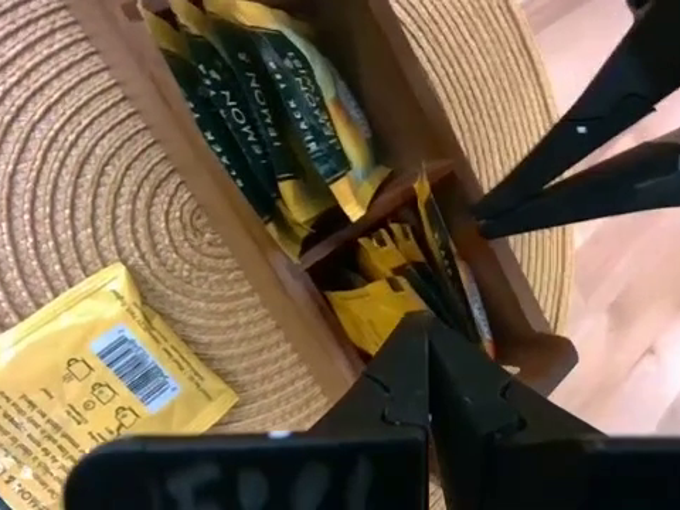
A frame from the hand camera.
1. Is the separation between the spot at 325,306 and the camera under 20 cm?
yes
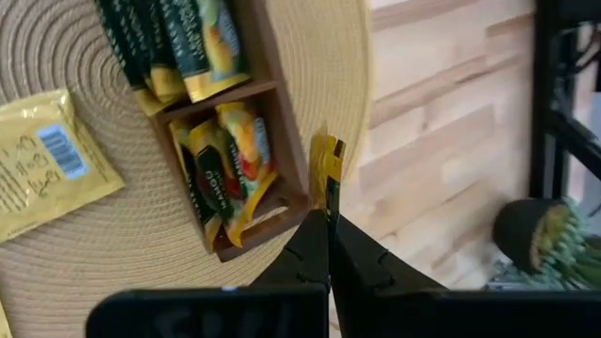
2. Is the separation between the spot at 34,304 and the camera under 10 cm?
no
